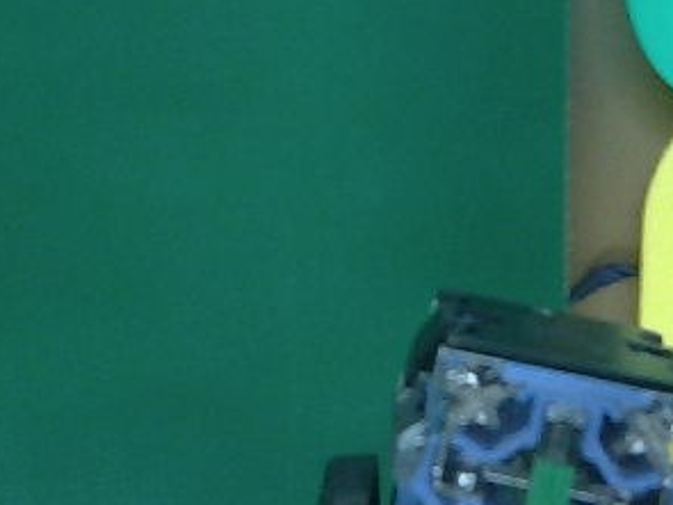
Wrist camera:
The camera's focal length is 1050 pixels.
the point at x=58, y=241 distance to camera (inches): 9.6
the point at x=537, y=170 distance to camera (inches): 9.5
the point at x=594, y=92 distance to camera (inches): 10.7
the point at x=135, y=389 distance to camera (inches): 10.0
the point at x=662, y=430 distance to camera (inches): 5.2
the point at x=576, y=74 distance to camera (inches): 10.6
